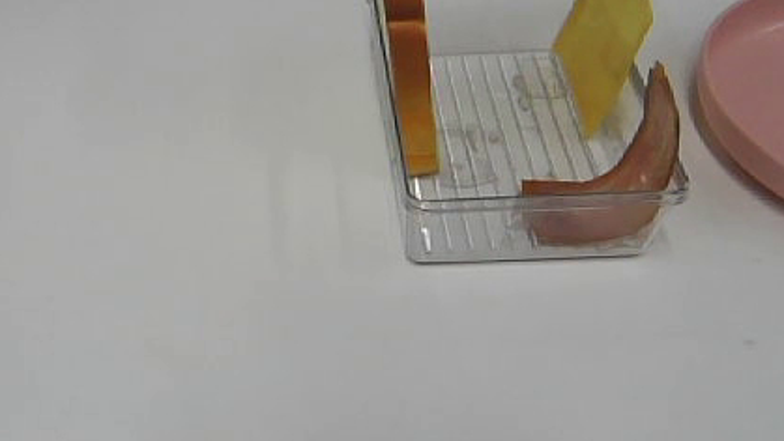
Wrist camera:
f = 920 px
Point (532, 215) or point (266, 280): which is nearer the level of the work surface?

point (266, 280)

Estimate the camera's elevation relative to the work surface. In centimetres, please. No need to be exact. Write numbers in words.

thirty-six centimetres

